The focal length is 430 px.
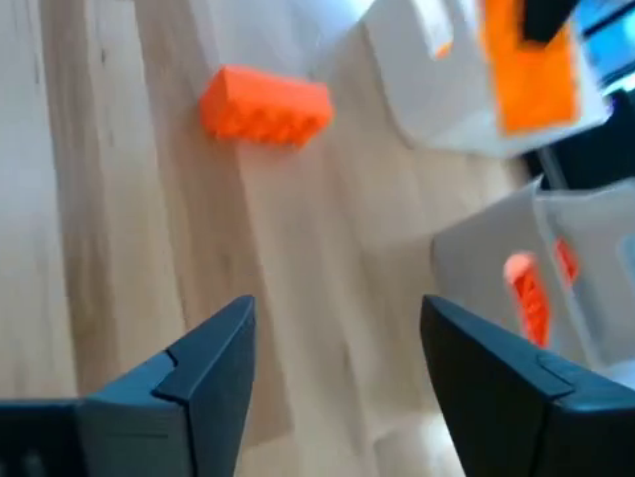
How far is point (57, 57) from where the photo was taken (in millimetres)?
185

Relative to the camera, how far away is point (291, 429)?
0.644 ft

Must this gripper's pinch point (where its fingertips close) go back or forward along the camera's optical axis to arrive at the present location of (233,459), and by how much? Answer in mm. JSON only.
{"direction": "back", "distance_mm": 26}

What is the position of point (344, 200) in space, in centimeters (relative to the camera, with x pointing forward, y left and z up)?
(26.4, -1.6, 2.3)

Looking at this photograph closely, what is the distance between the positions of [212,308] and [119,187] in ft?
0.219

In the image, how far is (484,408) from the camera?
0.077m

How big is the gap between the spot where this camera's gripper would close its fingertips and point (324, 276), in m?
0.127

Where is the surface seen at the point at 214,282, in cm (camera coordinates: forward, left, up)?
(19.6, 4.8, -2.0)

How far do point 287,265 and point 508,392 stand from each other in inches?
6.36

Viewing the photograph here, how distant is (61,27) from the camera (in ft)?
0.627

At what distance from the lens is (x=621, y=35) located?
3.144m

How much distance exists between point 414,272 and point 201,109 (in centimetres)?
16.4

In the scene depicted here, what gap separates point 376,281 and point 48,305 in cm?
17.1

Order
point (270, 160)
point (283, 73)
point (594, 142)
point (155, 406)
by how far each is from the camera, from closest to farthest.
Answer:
point (155, 406) < point (270, 160) < point (283, 73) < point (594, 142)

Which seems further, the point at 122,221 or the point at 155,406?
the point at 122,221

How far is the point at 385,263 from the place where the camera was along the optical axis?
0.269 meters

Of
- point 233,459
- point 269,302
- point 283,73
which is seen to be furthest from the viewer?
point 283,73

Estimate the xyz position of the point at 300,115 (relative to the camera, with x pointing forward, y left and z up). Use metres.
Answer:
(0.231, 0.009, 0.066)

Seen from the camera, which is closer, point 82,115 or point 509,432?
point 509,432

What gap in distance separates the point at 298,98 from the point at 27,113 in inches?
4.94

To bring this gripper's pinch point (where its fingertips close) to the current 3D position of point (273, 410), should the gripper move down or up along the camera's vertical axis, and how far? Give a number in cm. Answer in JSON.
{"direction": "down", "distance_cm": 5.9}

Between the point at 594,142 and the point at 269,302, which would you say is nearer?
the point at 269,302

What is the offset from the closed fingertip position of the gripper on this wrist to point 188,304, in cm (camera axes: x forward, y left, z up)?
(7.6, 6.3, -1.0)

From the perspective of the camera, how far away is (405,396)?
24.4 centimetres

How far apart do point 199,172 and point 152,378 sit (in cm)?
15.9

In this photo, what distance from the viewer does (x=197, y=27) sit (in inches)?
9.38

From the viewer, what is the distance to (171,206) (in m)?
0.195
